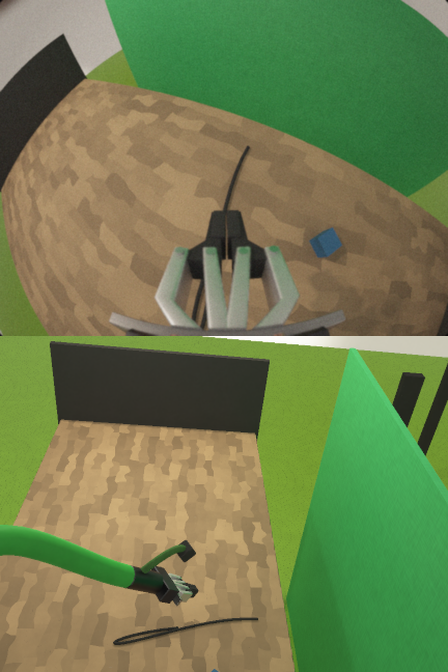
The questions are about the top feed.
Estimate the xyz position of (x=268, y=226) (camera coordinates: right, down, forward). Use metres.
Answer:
(0.067, 0.087, 0.241)

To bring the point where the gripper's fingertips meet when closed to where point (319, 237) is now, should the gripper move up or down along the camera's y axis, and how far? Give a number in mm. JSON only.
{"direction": "down", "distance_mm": 57}

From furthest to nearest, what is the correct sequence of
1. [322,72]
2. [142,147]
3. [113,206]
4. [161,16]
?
[161,16] → [322,72] → [142,147] → [113,206]

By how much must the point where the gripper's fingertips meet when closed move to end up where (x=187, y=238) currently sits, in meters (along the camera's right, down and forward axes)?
(-0.055, 0.067, 0.124)

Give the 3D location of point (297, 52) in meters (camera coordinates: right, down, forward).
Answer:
(0.215, -0.337, 0.393)

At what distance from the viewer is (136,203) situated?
26.8 centimetres

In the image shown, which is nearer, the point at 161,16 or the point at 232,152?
the point at 232,152

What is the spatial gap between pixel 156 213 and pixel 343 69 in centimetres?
57.8

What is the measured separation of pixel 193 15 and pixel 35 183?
2.469ft

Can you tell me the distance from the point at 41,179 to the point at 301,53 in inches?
33.59

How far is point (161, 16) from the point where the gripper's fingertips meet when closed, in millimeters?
756

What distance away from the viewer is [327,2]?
0.738 feet

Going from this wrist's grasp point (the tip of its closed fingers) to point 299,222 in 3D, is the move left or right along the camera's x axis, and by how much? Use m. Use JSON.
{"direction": "right", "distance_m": 0.114}

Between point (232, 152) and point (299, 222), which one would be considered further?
point (232, 152)

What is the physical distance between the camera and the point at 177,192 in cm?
27.5

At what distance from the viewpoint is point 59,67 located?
0.423 m

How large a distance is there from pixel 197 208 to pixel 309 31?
20.09 inches

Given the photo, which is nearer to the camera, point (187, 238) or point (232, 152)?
point (187, 238)

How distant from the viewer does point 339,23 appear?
0.255 metres

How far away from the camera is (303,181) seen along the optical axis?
0.273m

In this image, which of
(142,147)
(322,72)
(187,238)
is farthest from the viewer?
(322,72)

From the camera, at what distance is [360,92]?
369 millimetres

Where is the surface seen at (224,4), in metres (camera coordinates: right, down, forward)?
(0.001, -0.491, 0.355)

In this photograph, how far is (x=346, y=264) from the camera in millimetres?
196

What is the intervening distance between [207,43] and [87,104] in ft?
1.585

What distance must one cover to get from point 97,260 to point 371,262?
47.5 centimetres

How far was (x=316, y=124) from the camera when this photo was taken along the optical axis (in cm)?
56.8
